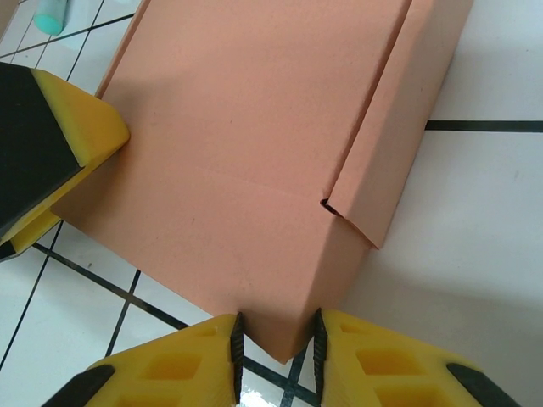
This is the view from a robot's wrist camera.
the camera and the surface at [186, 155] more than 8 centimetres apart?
yes
